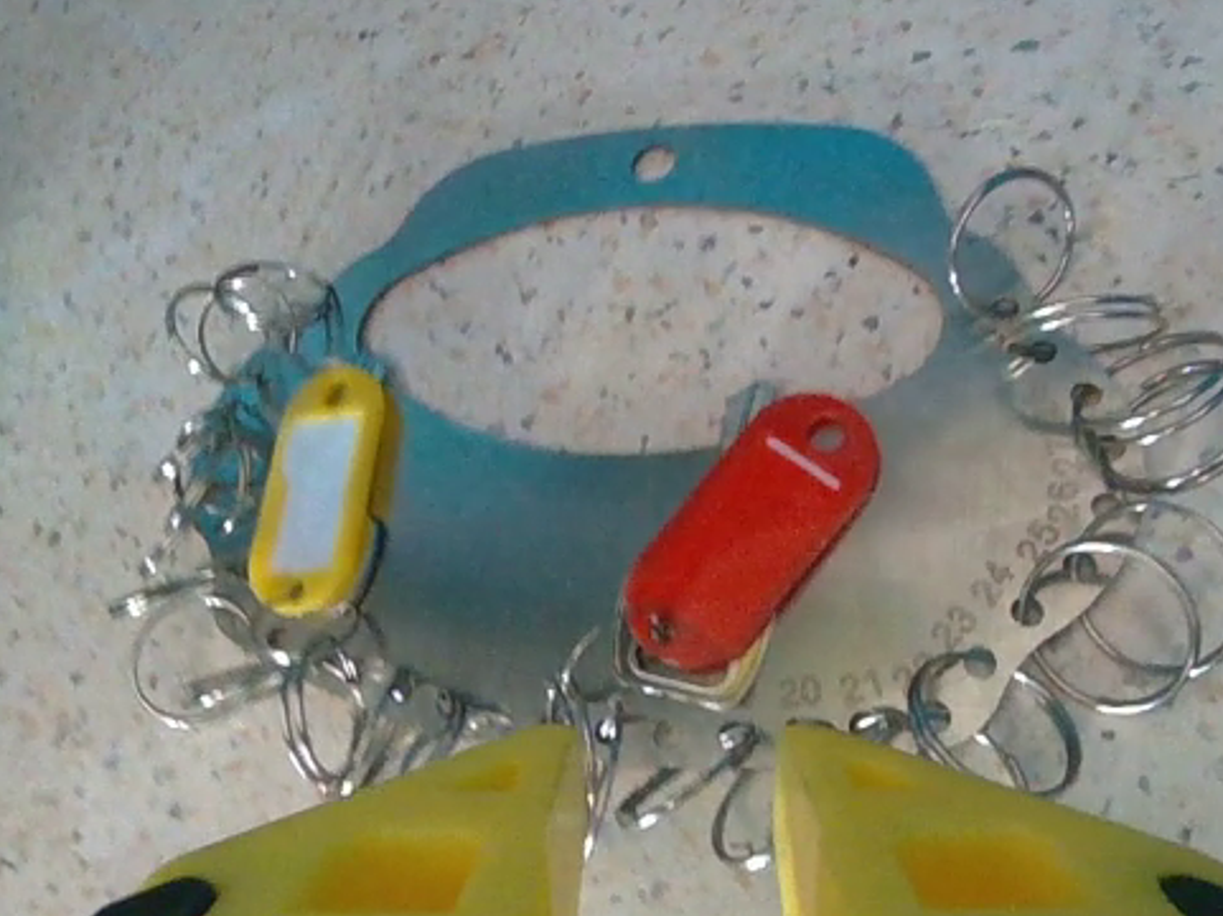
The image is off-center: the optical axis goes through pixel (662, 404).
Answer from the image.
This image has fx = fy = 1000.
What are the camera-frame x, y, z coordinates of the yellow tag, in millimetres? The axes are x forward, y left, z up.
(183, 62, -16)
